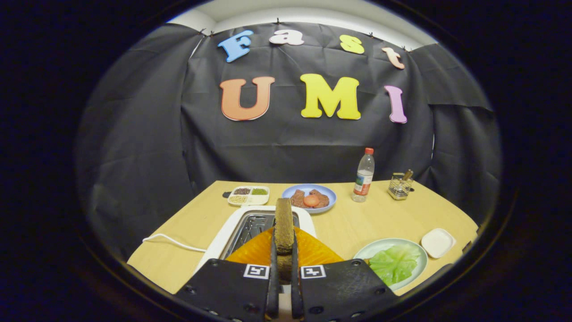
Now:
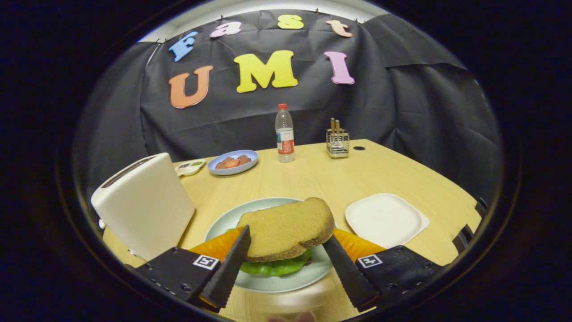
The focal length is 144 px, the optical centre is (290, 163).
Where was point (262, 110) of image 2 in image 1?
[325, 140]
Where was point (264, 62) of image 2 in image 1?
[332, 88]
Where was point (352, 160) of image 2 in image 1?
[409, 202]
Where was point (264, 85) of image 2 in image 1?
[330, 113]
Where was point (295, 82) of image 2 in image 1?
[358, 115]
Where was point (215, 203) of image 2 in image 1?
hidden
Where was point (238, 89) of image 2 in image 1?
[303, 113]
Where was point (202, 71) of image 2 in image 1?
[262, 82]
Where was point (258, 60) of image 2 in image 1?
[326, 83]
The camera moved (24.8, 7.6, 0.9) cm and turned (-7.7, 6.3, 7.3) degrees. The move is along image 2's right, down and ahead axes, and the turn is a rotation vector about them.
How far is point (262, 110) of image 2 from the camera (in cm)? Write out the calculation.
Same point in image 1: (325, 140)
Lens distortion: too large to triangulate
Depth ≈ 75.2 cm
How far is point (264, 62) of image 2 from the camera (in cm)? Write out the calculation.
Same point in image 1: (332, 88)
Lens distortion: too large to triangulate
Depth ≈ 64.1 cm
